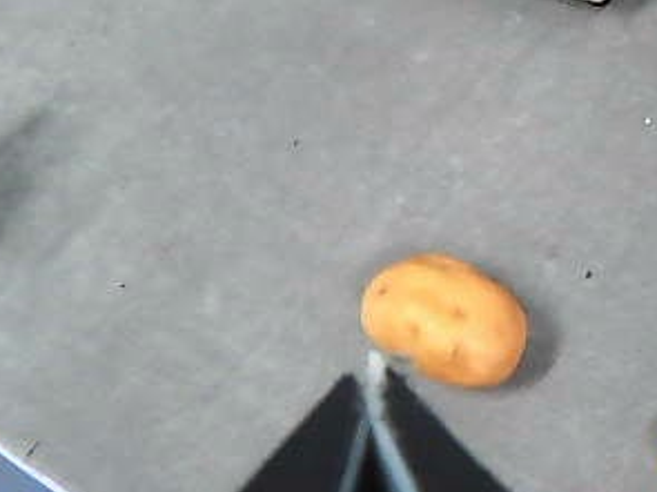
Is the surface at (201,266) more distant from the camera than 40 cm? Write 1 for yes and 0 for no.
1
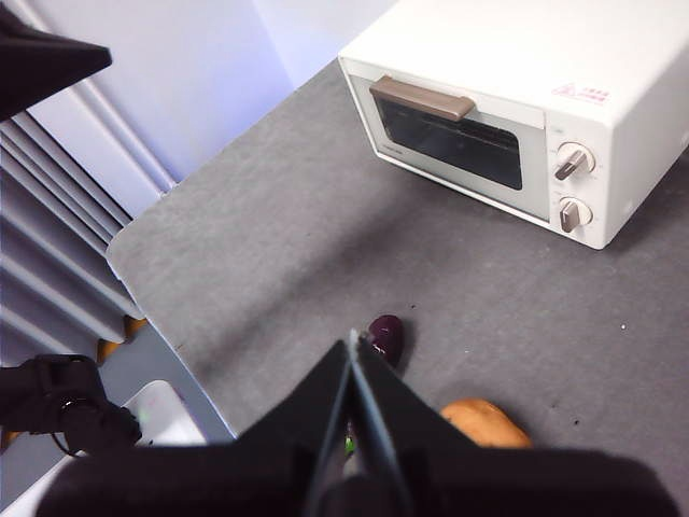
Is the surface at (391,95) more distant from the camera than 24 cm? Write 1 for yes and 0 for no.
1
